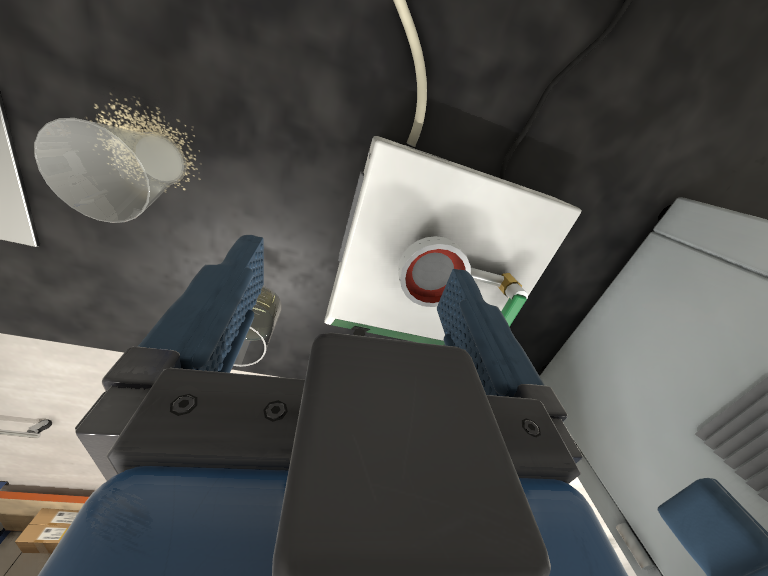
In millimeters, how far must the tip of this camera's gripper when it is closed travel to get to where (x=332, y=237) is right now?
265

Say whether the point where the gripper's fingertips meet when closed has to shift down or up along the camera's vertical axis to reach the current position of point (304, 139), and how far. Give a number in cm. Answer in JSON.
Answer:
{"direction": "up", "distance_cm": 16.5}

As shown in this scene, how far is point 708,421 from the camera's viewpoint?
322 millimetres

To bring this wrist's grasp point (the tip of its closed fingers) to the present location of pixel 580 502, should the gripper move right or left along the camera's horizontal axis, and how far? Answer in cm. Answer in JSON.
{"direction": "right", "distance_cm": 5.3}

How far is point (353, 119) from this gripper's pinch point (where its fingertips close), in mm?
260

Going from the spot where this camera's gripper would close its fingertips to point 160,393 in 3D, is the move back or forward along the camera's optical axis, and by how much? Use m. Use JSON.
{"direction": "back", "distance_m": 0.096}

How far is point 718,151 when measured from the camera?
38.8 cm

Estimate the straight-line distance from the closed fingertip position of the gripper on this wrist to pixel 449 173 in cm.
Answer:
19.6

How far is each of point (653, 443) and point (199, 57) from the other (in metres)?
0.667

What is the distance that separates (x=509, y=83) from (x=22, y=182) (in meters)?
0.565

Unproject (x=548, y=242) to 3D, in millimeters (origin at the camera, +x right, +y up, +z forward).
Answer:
(190, 53, 347)

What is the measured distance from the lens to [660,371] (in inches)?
14.74

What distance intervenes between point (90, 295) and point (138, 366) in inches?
19.70

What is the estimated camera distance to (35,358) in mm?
1499

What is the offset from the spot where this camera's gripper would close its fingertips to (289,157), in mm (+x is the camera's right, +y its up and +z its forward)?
(-98, 148, 197)

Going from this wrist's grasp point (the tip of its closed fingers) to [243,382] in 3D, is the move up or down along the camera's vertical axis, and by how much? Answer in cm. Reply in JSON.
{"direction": "down", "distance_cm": 2.7}

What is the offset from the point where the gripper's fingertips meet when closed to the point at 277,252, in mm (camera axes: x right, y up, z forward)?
(-133, 43, 256)

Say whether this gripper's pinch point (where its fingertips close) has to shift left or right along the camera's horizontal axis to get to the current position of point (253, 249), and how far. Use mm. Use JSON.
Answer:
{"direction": "left", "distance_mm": 43}

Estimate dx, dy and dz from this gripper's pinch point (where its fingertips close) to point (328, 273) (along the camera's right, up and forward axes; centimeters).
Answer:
(-6.7, 1.5, 27.8)

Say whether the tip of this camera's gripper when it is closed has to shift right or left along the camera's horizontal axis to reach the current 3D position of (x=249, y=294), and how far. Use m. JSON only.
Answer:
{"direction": "left", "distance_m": 0.045}
